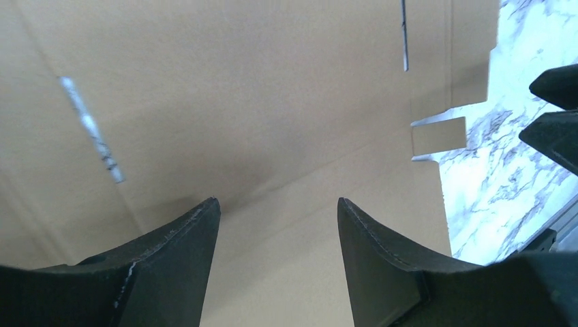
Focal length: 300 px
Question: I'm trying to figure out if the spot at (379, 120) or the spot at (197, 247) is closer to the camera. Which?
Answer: spot at (197, 247)

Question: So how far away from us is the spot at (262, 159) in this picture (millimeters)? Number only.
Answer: 175

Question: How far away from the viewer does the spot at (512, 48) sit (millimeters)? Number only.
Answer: 275

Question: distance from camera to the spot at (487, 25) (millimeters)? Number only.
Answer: 220

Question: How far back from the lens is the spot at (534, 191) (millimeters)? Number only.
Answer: 383

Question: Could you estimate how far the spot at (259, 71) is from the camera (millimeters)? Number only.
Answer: 161

